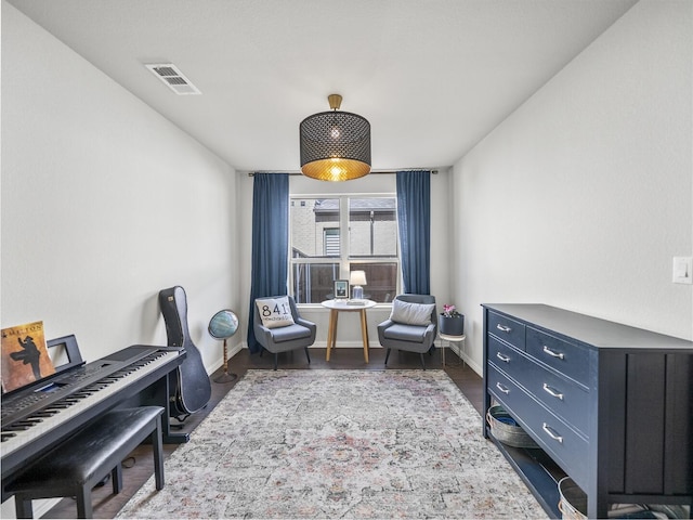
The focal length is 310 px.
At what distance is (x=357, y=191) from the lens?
4.55 meters

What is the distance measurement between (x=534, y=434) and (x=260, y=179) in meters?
4.16

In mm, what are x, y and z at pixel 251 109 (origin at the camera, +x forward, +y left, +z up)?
(2529, 784, 1241)

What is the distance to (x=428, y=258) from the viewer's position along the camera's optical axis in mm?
4367

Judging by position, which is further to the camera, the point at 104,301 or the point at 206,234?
the point at 206,234

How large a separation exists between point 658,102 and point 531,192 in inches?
39.6

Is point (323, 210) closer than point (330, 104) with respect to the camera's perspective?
No

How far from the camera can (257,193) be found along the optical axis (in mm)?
4410

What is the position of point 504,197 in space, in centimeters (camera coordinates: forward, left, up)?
(282, -145, 57)

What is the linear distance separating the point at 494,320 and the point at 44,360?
2.63 m

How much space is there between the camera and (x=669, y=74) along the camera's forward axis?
1.35m

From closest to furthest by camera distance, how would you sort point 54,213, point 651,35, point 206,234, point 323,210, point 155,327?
1. point 651,35
2. point 54,213
3. point 155,327
4. point 206,234
5. point 323,210

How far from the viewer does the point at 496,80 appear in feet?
6.97

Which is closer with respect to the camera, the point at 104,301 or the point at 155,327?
the point at 104,301

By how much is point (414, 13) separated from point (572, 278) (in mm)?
1794

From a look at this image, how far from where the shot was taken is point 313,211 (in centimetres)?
466

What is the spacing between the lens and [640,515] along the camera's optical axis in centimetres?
136

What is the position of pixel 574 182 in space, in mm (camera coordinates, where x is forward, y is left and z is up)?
(1921, -1432, 486)

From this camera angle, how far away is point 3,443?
1.09 m

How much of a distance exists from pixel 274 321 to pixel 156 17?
3.10 meters

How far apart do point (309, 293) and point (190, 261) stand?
6.38 feet

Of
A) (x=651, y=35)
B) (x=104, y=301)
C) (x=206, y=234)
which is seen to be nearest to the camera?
(x=651, y=35)

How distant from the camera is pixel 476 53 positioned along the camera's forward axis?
1.83 meters
